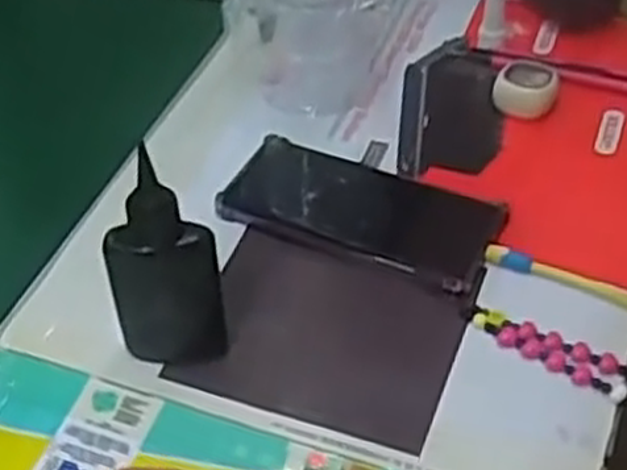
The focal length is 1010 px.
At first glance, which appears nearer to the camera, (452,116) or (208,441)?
(208,441)

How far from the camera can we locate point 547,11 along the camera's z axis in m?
0.788

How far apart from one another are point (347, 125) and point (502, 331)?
8.36 inches

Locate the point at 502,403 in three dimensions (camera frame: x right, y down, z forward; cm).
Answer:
(9.7, 8.7, 52.8)

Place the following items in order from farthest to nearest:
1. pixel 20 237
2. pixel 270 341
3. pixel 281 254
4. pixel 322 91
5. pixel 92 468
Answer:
pixel 20 237, pixel 322 91, pixel 281 254, pixel 270 341, pixel 92 468

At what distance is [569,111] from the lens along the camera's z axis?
27.72 inches

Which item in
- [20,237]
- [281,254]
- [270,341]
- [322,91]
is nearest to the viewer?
[270,341]

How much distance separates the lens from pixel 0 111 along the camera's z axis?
1.006 meters

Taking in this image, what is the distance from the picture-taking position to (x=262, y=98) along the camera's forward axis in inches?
28.06

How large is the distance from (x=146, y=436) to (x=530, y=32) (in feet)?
1.454

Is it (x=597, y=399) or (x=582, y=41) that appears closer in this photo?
(x=597, y=399)

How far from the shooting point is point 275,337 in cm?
56.6

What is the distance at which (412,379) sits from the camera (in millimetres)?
563

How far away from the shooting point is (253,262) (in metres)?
0.636

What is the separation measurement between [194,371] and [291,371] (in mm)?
54

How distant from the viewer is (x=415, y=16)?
0.775 m

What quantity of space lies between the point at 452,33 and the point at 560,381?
331 millimetres

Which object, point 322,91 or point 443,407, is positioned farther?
point 322,91

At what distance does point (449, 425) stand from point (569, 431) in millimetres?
59

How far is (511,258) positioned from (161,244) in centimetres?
21.5

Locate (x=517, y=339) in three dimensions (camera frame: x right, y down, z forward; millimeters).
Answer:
(109, 56, 553)

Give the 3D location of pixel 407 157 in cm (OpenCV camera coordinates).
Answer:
(6.1, -5.1, 67.2)

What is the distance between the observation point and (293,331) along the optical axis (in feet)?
1.877
